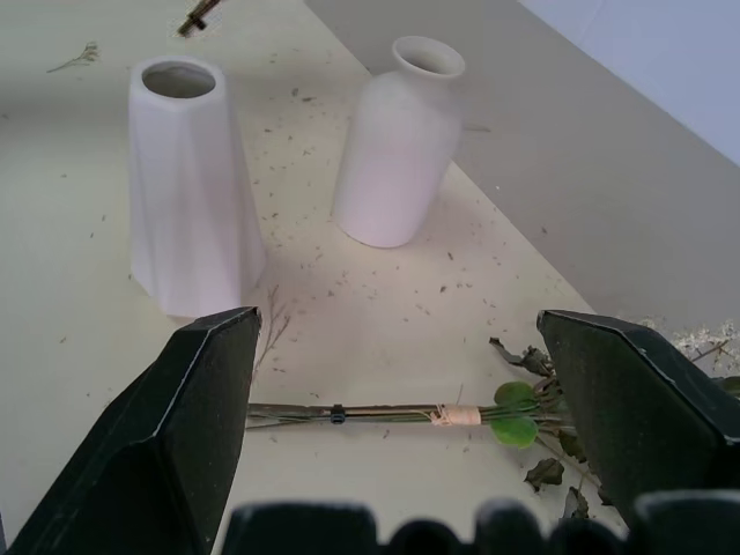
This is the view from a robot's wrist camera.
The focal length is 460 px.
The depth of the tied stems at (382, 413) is 26cm.
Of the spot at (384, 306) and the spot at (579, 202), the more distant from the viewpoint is the spot at (579, 202).
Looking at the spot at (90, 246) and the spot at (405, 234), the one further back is the spot at (405, 234).
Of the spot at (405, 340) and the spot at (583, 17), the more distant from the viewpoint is the spot at (583, 17).
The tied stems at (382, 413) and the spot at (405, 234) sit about 15cm from each other.
